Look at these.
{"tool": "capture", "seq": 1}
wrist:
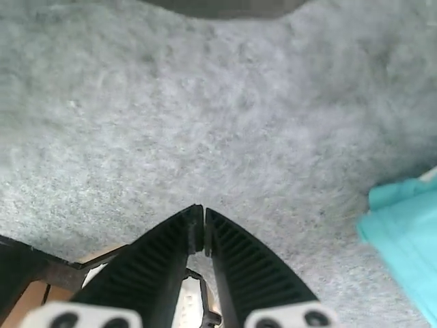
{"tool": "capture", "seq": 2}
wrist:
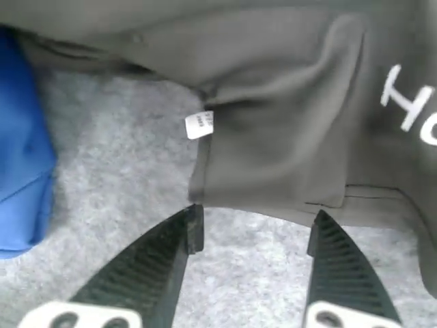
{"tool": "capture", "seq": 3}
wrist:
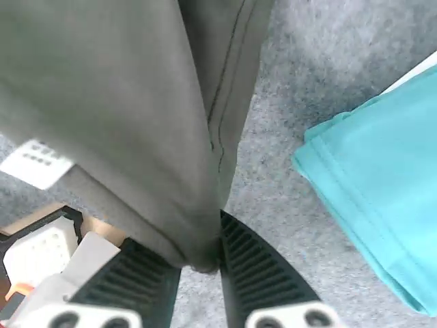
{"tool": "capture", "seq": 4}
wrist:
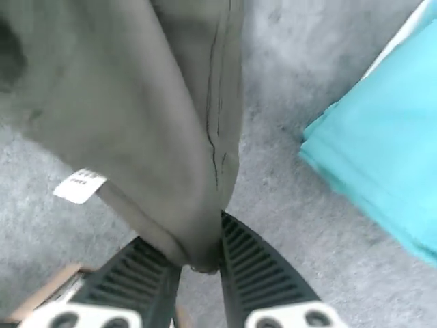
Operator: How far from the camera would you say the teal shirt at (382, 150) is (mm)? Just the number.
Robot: 192
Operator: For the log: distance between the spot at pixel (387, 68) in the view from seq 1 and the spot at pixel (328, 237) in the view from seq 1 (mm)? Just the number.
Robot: 126
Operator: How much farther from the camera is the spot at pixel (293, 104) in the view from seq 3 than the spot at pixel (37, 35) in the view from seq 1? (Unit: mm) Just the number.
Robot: 38
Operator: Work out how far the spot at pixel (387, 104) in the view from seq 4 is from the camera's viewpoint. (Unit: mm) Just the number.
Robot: 187
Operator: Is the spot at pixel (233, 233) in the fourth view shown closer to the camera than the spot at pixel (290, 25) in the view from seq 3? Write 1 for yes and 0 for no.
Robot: 1
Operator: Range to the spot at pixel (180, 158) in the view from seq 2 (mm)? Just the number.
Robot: 158
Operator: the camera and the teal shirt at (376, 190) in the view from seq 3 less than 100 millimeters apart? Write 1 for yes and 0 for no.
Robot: 0
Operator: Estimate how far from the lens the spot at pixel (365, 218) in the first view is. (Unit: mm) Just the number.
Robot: 182
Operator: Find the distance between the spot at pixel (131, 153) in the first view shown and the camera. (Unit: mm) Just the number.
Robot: 202
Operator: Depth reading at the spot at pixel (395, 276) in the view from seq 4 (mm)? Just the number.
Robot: 261
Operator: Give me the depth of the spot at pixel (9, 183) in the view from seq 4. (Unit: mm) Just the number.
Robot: 202
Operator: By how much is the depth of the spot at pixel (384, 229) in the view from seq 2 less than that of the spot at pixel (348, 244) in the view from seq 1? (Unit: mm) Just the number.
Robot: 63
